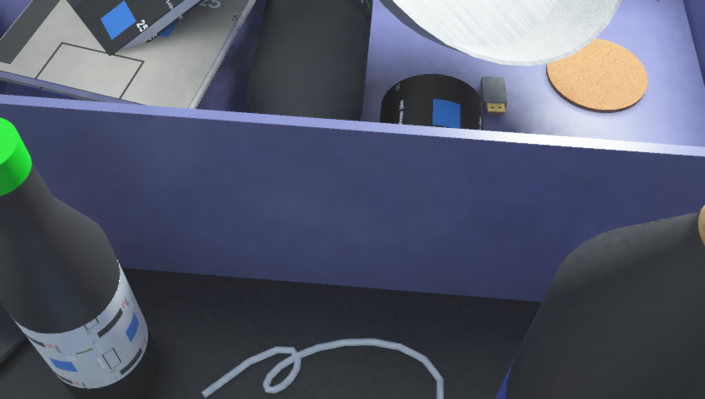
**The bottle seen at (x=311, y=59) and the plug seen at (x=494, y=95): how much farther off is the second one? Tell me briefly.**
by 0.091 m

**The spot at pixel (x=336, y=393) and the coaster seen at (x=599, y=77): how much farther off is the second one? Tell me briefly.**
by 0.158 m

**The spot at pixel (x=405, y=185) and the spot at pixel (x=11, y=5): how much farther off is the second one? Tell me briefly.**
by 0.198 m

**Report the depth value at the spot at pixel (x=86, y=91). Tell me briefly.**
The camera is 0.503 m from the spot at pixel (x=86, y=91).

